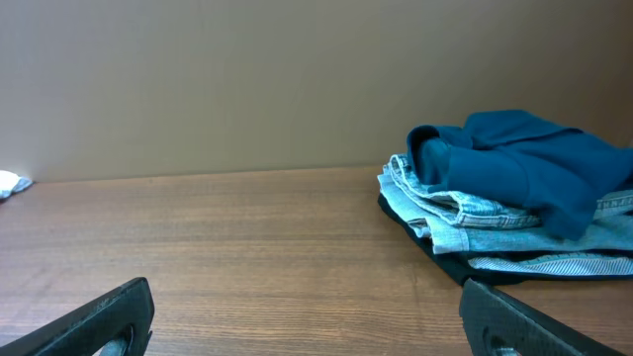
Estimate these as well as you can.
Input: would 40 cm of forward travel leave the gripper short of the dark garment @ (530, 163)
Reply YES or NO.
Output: NO
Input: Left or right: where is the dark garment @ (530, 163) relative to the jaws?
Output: right
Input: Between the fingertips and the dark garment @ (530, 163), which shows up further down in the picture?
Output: the fingertips
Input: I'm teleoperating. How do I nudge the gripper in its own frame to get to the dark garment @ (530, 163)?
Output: right: 22.0 cm, down: 5.1 cm, forward: 23.1 cm
